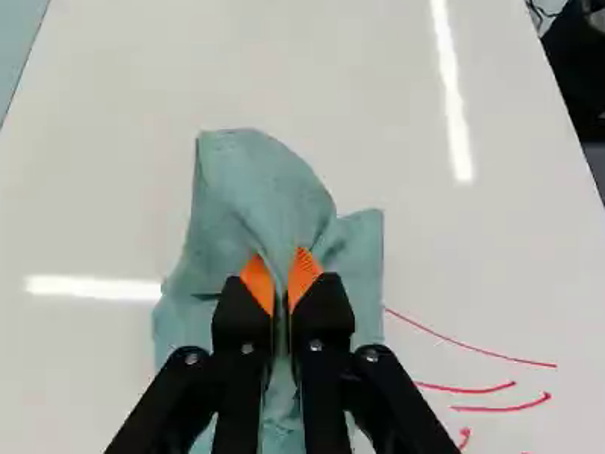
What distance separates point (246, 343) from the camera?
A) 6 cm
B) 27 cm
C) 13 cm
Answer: C
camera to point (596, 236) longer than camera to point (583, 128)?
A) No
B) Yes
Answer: A
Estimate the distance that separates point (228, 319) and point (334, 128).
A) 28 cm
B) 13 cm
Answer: A
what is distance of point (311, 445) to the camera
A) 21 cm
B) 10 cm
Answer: B
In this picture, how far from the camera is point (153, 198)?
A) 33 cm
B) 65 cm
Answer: A
